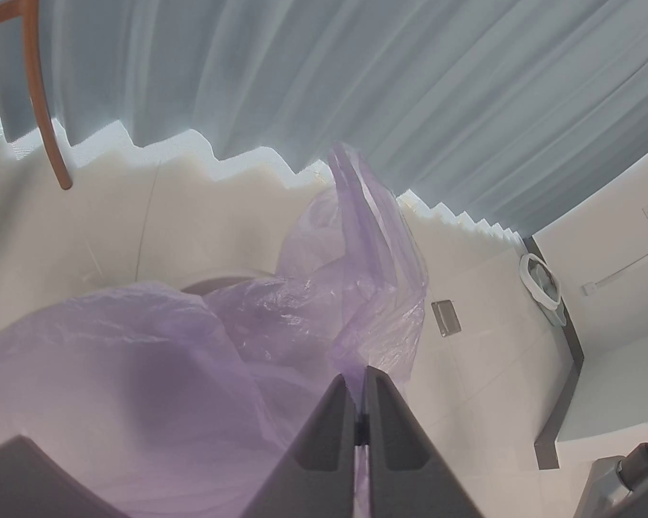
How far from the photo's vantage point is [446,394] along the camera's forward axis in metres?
0.590

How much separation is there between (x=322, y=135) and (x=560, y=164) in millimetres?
1085

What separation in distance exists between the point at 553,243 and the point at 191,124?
223.1 cm

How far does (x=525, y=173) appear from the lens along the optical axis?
836 millimetres

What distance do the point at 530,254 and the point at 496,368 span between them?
111.9cm

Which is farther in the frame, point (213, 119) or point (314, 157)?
point (314, 157)

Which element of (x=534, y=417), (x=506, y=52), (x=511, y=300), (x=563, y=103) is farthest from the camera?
(x=511, y=300)

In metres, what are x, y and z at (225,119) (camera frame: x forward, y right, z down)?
(0.483, -0.222, -0.302)

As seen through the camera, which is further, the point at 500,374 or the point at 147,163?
the point at 500,374

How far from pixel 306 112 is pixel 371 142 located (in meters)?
0.208

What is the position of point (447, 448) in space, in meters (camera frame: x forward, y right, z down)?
(0.503, 0.304, 0.504)

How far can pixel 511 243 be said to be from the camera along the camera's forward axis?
4.636 feet

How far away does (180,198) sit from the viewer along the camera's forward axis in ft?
1.693

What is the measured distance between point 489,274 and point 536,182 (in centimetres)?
50.4

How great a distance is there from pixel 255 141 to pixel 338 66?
0.288 meters

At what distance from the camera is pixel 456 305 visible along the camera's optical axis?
0.790 metres

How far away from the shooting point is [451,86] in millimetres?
464

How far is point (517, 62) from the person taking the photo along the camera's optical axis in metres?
0.415

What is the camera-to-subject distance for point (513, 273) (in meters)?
1.201

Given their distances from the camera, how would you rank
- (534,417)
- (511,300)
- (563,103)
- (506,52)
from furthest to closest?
(511,300) → (534,417) → (563,103) → (506,52)

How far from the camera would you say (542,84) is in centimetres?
48.3

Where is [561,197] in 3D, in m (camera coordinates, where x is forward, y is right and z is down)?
(1.065, 1.438, -0.363)

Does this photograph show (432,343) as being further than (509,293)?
No
